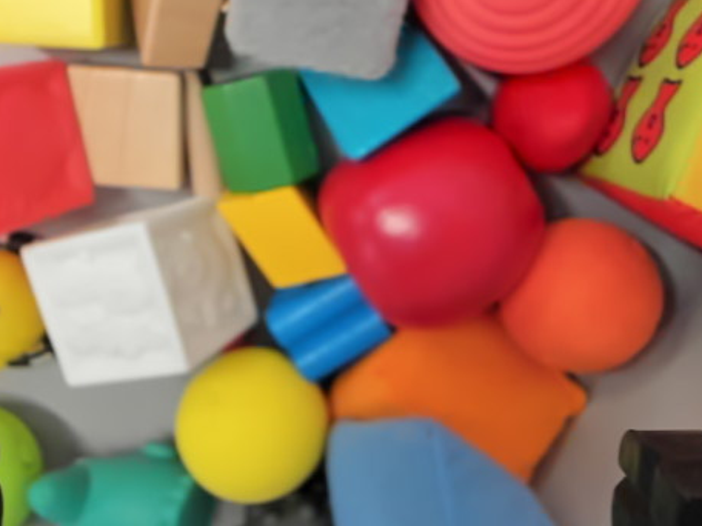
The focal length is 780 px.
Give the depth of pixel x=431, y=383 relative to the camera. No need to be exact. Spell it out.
three hundred seven millimetres
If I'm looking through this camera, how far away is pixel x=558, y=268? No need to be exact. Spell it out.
two hundred eighty-four millimetres
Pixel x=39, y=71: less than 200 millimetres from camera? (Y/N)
N
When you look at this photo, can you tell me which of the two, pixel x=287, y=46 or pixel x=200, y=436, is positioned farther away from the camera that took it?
pixel x=200, y=436
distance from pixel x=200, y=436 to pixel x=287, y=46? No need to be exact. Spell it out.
one hundred fifty-four millimetres
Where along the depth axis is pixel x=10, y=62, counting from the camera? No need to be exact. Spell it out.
three hundred three millimetres
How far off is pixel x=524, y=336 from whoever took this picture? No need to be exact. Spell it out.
three hundred millimetres
